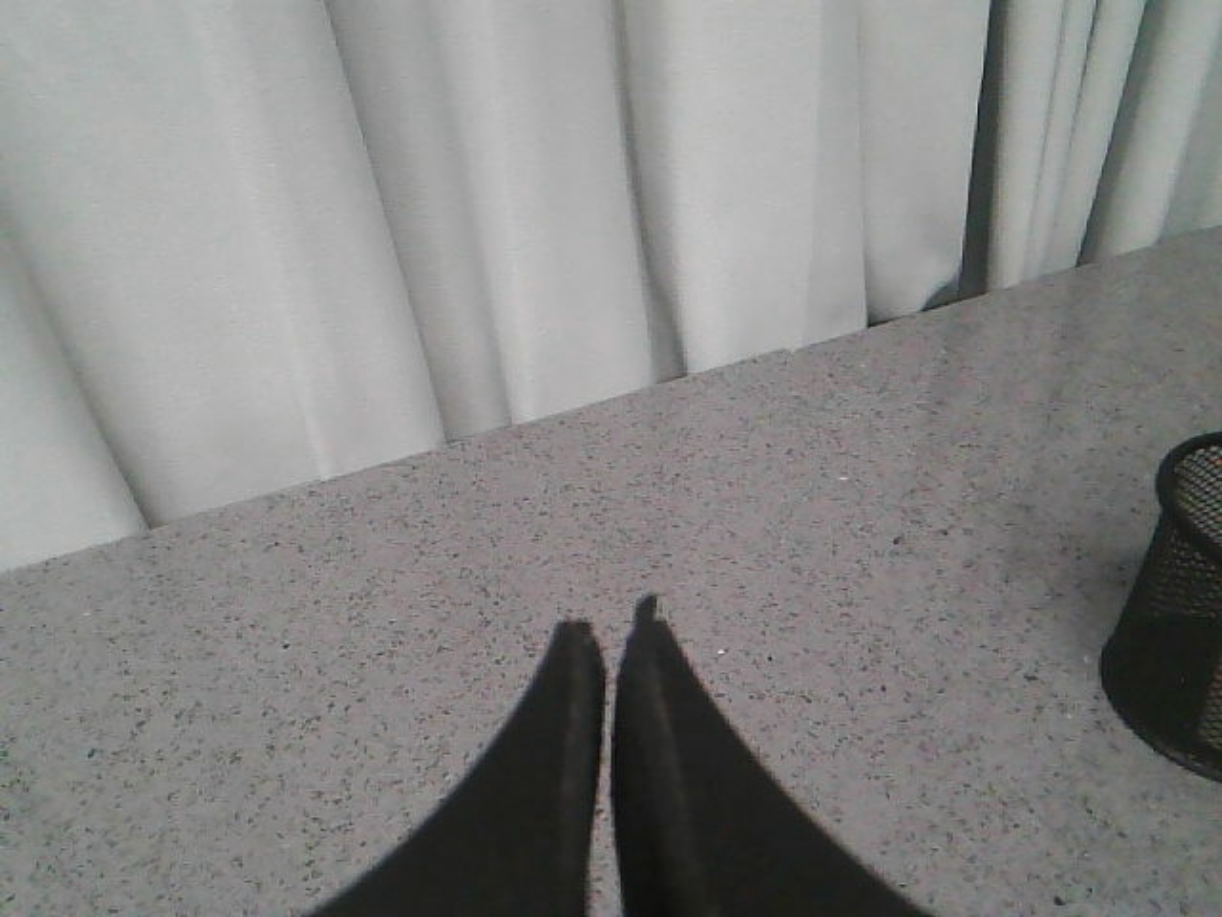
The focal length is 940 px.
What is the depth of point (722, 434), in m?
0.523
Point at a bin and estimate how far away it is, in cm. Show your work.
Position in the image: (1175, 602)
Edge pixels: (1160, 461), (1160, 753)
Span in the image = 753 - 461 = 292 px
Actual span ≈ 10.7 cm
Distance from the camera = focal length * actual span / span in the image = 940 * 10.7 / 292 = 34.4 cm
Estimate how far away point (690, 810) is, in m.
0.073
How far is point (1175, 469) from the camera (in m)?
0.338
